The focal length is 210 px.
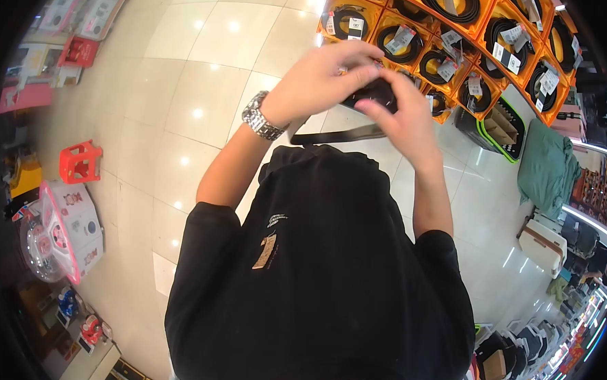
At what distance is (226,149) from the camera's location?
0.263 meters

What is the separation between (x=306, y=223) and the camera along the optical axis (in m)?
0.268

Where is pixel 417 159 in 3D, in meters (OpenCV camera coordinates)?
(0.148, -0.040, 0.244)

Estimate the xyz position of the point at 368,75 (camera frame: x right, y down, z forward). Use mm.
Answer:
(69, -124, 196)

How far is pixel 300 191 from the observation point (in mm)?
333

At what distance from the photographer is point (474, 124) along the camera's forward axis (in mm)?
1090

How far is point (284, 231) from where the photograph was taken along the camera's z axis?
0.261 metres

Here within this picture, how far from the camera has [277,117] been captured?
212 mm

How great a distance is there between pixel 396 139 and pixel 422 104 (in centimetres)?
5.4

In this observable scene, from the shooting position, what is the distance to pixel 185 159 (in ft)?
5.120

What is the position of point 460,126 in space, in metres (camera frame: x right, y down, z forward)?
(1.198, -0.498, 1.230)

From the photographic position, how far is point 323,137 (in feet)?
2.017

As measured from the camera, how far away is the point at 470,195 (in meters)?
1.481
